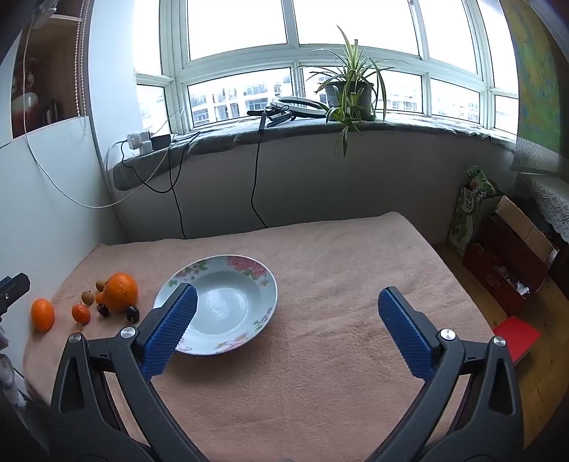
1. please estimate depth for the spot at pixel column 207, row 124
It's 119 cm away.
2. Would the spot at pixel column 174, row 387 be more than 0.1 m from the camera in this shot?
yep
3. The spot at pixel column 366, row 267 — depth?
The camera is 32 cm from the spot at pixel column 366, row 267.
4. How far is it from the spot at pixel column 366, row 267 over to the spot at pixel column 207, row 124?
Around 126 cm.
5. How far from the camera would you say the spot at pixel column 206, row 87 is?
It's 107 cm away.
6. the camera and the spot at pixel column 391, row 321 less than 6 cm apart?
nope
